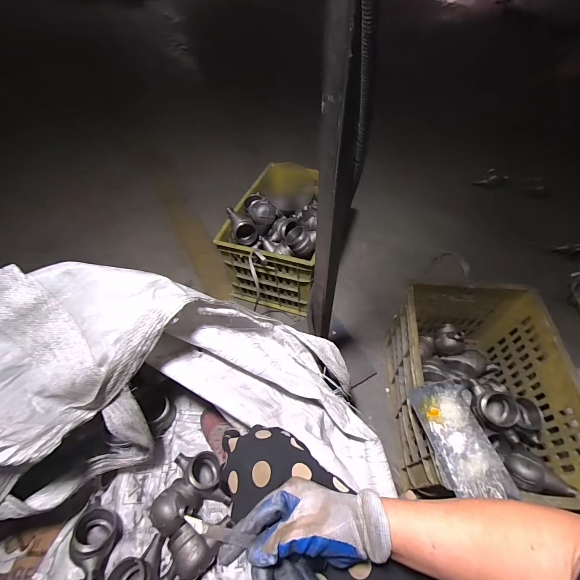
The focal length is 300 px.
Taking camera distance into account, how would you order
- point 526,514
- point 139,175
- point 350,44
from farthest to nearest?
1. point 139,175
2. point 350,44
3. point 526,514

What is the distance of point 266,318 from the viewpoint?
0.698 m

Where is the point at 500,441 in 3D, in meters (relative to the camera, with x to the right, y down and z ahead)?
(0.547, 0.393, 0.781)

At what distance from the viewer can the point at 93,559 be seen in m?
0.610

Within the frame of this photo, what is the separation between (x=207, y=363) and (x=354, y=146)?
56.0cm

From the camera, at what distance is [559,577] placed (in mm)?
230

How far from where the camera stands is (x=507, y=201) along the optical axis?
5.557 ft

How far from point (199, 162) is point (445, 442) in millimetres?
1726

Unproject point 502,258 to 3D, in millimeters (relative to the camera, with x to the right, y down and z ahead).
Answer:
(1157, -173, 1636)

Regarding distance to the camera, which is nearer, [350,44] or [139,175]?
[350,44]

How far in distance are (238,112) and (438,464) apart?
244.0cm

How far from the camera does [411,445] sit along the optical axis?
0.756 metres

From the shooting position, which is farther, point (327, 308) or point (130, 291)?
point (327, 308)

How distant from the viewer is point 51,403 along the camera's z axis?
23.87 inches

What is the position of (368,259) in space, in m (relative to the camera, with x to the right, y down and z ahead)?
(0.365, -0.143, 1.389)

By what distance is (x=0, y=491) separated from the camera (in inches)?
21.45

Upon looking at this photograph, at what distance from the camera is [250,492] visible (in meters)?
0.365

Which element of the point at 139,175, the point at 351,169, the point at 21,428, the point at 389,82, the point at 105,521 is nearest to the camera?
the point at 351,169

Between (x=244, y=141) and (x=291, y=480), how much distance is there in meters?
2.117

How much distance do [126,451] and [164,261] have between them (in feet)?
2.999

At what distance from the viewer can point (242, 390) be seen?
26.48 inches

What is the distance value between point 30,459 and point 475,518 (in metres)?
0.665
